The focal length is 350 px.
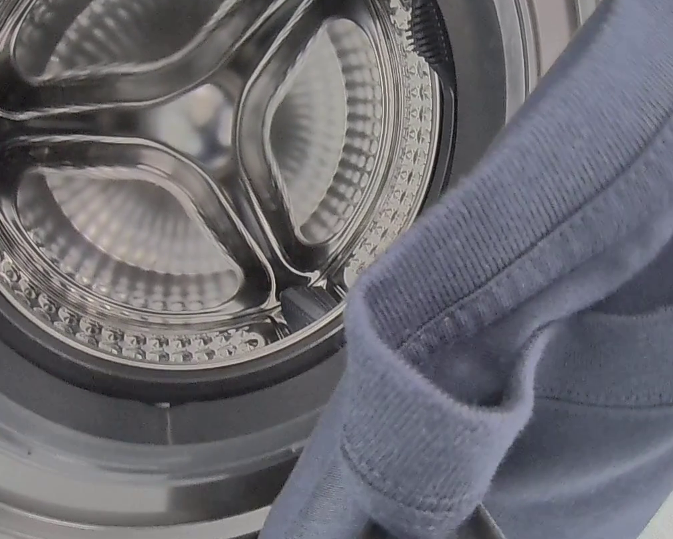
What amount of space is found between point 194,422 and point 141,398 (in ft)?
0.127

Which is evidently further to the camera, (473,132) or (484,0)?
(473,132)

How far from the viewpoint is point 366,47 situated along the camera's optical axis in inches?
16.41

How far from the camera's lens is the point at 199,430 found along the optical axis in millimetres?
179

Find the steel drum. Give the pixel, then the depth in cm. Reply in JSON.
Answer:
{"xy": [168, 143], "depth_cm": 36.0}

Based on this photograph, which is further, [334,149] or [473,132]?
[334,149]

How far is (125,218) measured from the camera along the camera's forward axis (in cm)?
38.1

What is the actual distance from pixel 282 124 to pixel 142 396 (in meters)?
0.317

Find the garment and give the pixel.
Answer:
(583,318)

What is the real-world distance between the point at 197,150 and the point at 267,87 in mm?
102

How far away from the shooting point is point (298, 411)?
7.66 inches

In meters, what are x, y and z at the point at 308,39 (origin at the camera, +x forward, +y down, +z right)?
(0.372, -0.265, -0.044)

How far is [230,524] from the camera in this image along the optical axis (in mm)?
193

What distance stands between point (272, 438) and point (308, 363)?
0.220 ft

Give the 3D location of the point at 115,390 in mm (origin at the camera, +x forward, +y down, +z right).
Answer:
(188, 67, -133)

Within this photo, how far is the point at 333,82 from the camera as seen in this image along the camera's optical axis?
41.8 cm

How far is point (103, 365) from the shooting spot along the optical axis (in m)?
0.194

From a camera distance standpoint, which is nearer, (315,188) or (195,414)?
(195,414)

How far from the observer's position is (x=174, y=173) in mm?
381
